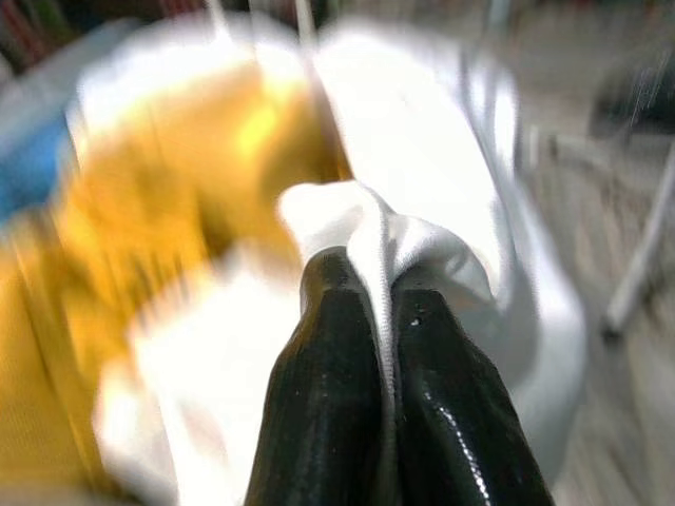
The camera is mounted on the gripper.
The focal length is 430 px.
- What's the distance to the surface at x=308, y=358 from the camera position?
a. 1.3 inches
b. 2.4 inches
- b
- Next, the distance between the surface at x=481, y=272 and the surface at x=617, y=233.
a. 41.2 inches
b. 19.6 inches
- a
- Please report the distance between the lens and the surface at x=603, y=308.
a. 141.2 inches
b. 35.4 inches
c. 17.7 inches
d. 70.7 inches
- b
